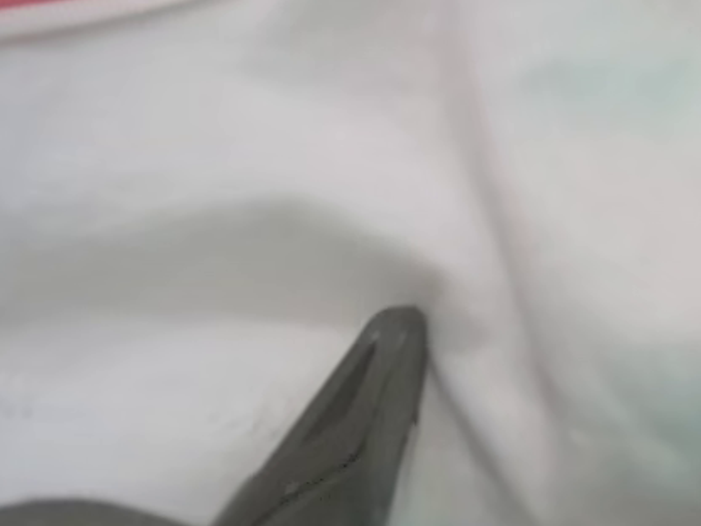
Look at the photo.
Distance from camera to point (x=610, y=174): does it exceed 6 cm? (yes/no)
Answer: Yes
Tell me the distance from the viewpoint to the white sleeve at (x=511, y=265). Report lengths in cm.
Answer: 9 cm
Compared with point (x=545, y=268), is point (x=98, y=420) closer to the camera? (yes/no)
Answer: No
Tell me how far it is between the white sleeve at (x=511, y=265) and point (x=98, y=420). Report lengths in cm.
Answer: 5 cm
